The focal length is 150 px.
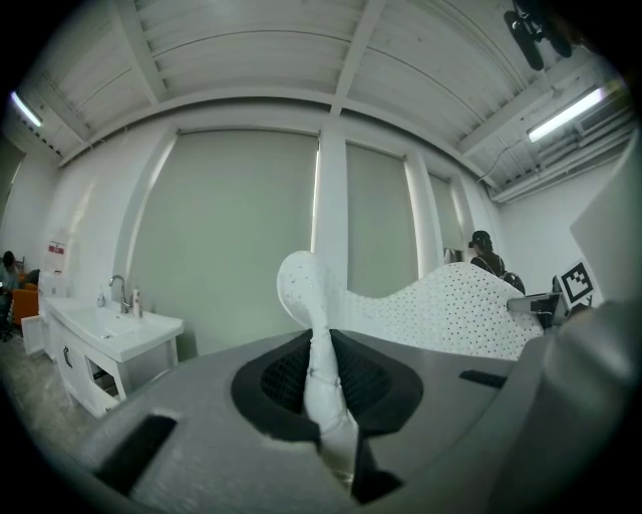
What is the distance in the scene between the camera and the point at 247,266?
3.220 feet

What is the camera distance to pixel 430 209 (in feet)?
4.038

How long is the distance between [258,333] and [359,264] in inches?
35.45

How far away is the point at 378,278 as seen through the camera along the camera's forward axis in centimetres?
119.6

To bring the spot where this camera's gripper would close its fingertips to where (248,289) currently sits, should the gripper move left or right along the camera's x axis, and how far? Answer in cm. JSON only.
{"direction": "left", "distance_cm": 51.5}

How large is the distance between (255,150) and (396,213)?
1.459 metres

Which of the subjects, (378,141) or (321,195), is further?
(378,141)

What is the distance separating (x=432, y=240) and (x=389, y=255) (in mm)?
443

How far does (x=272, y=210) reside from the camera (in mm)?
1087

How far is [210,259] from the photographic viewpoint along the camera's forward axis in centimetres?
93.3

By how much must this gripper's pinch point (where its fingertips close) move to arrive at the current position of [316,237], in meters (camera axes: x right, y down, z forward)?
(-0.052, -0.187, 0.912)

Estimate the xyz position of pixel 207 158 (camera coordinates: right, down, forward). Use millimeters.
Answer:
(-1068, -915, 1047)

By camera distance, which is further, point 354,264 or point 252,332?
point 354,264

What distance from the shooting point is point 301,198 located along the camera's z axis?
3.772ft

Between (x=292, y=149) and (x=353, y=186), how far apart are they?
672 millimetres

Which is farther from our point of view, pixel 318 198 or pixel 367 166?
pixel 367 166

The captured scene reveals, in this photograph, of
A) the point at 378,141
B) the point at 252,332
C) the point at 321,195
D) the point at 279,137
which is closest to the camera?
the point at 252,332

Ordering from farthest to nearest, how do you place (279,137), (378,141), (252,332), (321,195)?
(378,141) > (279,137) > (321,195) > (252,332)

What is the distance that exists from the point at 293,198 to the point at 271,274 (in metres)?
0.611

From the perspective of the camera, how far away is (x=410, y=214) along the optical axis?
1396 mm

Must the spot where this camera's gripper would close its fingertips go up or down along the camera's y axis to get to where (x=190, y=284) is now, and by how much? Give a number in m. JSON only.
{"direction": "down", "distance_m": 0.143}

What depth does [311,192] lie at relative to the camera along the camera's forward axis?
117.6 centimetres

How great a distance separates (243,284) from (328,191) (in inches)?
36.09

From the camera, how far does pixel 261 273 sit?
39.09 inches

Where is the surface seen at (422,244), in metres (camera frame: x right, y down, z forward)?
(0.948, -0.120, 1.285)

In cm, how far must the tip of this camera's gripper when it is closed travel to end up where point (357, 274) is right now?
108.8

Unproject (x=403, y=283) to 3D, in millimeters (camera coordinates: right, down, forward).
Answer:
(716, 236, 1241)
